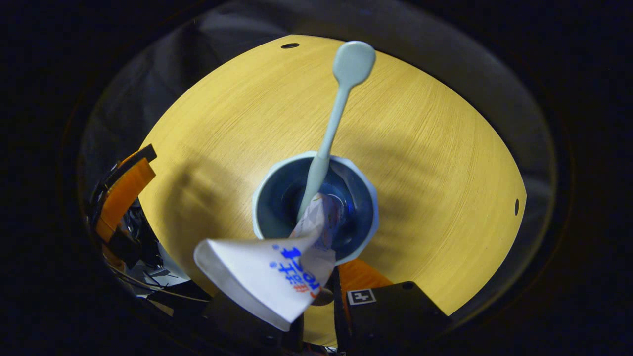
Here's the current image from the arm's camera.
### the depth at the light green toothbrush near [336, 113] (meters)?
0.071

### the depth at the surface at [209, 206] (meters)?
0.216

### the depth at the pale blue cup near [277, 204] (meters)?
0.114

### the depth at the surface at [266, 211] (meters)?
0.099

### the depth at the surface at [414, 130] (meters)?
0.218

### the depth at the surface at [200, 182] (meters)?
0.224

